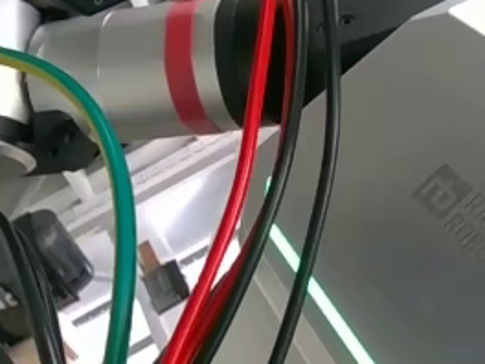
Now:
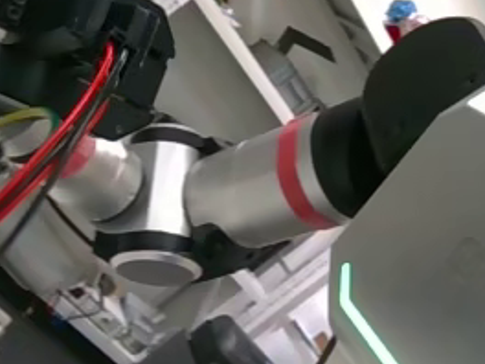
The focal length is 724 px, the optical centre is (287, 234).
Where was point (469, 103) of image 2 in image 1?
[449, 11]
